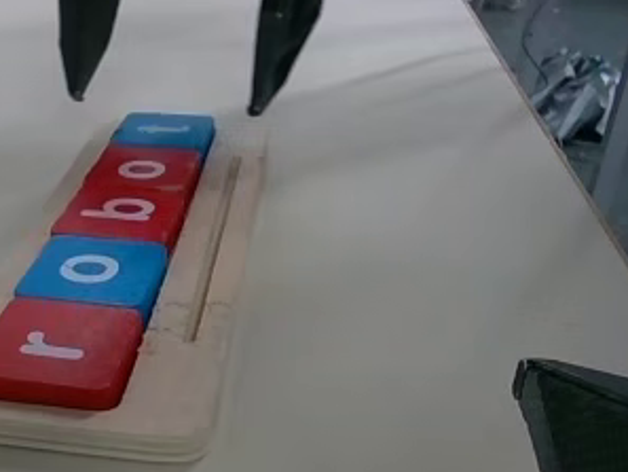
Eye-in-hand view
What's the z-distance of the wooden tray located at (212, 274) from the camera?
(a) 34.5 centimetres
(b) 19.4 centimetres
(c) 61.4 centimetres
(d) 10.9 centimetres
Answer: b
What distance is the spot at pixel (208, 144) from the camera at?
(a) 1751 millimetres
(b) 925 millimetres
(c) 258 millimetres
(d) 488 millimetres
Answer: c
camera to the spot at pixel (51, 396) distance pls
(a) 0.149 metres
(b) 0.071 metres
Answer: a
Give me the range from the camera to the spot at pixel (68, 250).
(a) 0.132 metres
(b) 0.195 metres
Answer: b
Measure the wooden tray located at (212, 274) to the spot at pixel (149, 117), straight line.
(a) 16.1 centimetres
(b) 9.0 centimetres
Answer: b
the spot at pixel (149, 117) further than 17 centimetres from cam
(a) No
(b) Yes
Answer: b
